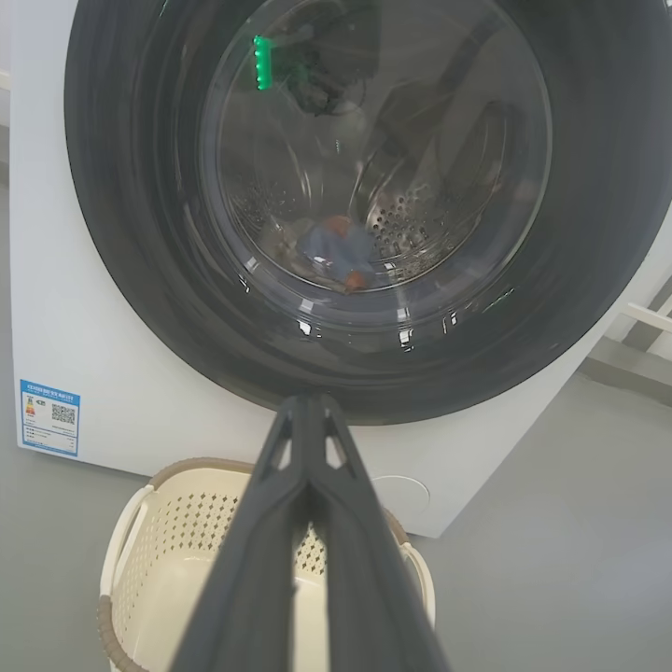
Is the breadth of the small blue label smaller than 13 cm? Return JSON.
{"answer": true}
